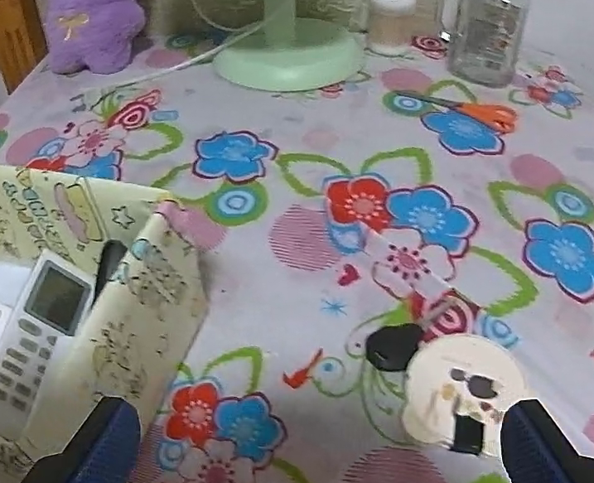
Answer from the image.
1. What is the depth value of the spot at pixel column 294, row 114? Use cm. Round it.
about 48 centimeters
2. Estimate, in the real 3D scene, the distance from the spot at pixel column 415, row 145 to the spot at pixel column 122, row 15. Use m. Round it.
about 0.37 meters
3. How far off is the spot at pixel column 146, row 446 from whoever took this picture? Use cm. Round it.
about 26 centimeters
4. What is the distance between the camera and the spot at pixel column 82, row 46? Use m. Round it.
about 0.55 meters
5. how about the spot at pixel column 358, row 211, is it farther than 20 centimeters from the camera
yes
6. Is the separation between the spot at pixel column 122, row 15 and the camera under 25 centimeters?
no
